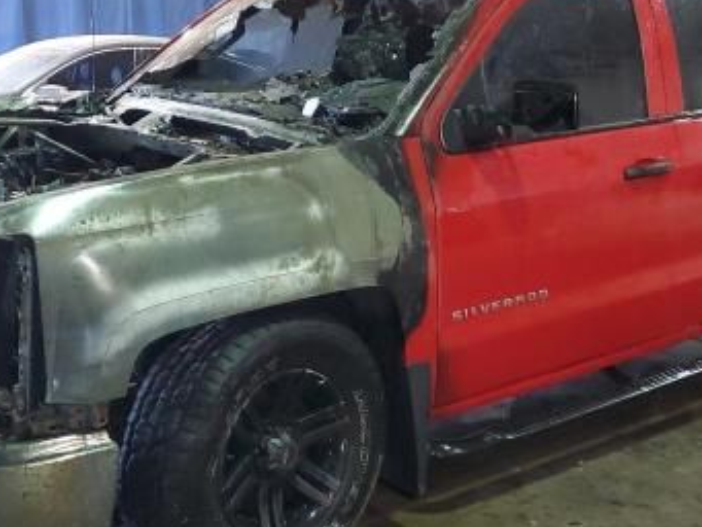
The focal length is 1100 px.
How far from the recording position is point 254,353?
9.76 ft

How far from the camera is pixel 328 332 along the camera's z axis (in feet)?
10.3

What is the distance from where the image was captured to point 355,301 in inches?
130

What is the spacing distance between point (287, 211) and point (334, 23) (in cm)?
132

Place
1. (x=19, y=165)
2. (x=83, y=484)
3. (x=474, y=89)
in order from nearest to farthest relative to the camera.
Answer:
(x=83, y=484) → (x=474, y=89) → (x=19, y=165)

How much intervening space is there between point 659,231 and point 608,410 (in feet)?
3.74

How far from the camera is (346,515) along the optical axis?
131 inches

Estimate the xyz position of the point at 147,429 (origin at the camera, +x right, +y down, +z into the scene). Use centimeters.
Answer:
(-55, 44, 294)

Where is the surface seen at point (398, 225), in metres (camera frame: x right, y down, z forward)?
(0.14, -0.11, 3.16)

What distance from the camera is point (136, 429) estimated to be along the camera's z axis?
9.70 feet

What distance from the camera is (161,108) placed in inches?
158

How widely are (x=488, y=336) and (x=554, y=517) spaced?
761 mm

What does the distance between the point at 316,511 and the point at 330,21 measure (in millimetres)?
1823

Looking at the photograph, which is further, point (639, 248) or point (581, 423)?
point (581, 423)

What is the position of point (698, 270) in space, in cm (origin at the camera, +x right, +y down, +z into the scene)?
(130, 3, 409)

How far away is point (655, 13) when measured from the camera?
3.86 metres

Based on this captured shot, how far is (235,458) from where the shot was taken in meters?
3.11

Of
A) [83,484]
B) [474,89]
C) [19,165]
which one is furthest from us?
[19,165]

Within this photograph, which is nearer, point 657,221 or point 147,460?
point 147,460

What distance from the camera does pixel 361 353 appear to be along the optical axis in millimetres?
3224

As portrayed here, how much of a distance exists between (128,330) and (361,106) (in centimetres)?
111

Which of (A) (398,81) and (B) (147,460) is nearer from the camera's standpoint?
(B) (147,460)

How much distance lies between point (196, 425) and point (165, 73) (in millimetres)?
1951
